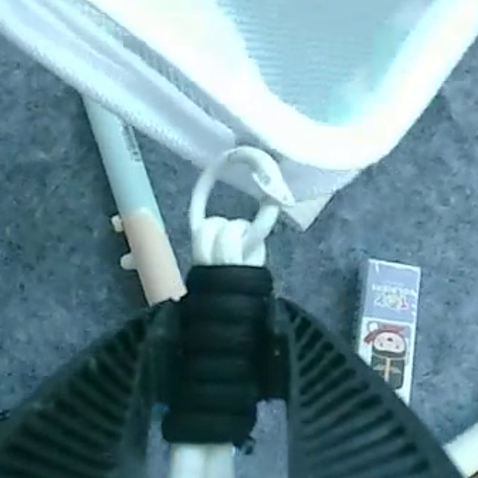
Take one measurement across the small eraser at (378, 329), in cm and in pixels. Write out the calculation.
True size ≈ 1.7 cm
Edge pixels: (357, 328), (415, 332)
Apparent size = √((415 − 357)² + (332 − 328)²) = 58 px
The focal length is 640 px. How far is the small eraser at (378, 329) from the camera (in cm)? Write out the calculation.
Depth = focal length × true size ÷ apparent size = 640 × 1.7 ÷ 58 = 18.8 cm
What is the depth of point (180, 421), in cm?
11.0
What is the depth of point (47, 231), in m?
0.205
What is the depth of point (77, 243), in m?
0.204
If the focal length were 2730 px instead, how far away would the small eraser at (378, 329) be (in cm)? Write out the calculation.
Depth = focal length × true size ÷ apparent size = 2730 × 1.7 ÷ 58 = 80.0 cm
